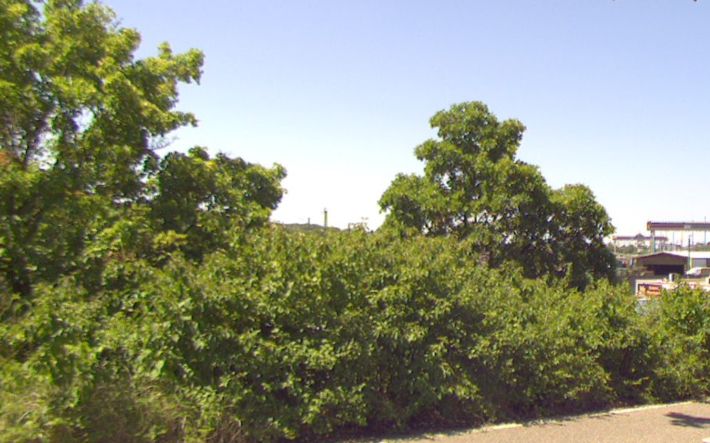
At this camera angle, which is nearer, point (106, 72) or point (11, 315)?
point (11, 315)

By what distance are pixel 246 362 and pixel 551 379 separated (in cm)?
304

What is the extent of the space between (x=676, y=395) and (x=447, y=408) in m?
3.28

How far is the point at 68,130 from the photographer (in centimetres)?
871

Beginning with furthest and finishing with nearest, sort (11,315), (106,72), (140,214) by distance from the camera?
(140,214) > (106,72) > (11,315)

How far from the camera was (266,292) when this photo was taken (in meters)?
6.84

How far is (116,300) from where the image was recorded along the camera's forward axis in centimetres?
706

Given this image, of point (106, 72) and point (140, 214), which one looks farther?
point (140, 214)

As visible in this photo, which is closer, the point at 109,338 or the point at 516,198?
the point at 109,338

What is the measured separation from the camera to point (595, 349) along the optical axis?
345 inches

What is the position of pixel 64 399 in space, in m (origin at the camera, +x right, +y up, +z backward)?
(-1.85, -1.12, -5.69)

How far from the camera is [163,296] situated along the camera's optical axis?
6.50 metres

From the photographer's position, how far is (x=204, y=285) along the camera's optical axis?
652 centimetres

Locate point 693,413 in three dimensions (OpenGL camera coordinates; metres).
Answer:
(3.41, -1.86, -7.90)

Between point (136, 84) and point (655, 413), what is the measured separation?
5932 millimetres

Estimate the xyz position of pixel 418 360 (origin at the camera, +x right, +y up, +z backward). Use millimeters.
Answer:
(560, -1162, -7157)

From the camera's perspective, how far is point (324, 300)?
790cm

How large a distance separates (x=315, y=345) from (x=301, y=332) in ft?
0.98

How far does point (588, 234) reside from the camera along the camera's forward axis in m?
17.3

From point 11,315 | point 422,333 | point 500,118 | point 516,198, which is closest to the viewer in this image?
point 11,315

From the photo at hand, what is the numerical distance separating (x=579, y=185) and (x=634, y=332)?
849cm

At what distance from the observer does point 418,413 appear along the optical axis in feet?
23.4

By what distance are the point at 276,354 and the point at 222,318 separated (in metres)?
0.55
